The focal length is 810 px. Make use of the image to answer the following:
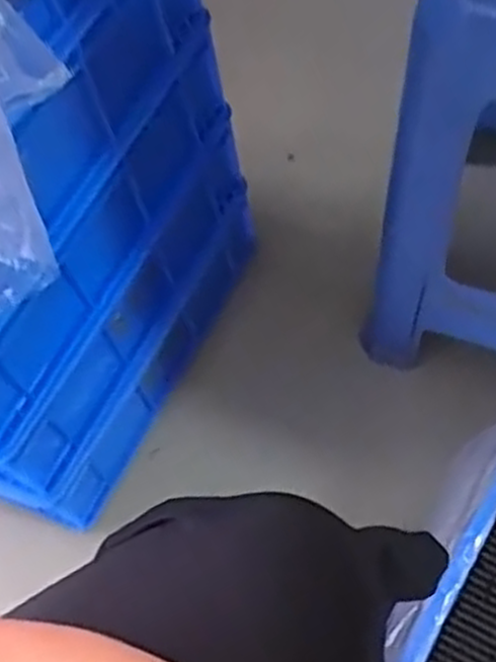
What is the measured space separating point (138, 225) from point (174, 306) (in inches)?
4.60

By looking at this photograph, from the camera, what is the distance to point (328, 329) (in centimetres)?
88.1

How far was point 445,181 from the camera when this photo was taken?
2.080 ft

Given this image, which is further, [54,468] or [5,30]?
[54,468]

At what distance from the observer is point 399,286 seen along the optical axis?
29.03 inches

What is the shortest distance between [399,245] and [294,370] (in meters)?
0.235

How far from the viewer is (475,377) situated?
0.826 meters

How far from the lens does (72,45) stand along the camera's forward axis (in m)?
0.566

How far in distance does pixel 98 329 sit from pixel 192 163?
6.64 inches

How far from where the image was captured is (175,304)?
804mm

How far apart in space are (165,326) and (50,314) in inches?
6.21

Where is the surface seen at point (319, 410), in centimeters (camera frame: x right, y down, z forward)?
(7.9, 8.9, 87.6)

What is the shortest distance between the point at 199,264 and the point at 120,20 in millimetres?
257

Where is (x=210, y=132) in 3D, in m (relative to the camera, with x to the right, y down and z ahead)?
(-0.029, -0.174, 0.771)

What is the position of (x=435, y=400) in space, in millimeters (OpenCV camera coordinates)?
(201, 75, 841)

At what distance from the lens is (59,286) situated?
2.176 ft

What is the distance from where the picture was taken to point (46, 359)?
67.5cm

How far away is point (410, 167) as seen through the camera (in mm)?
634

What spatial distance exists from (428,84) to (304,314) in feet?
1.147
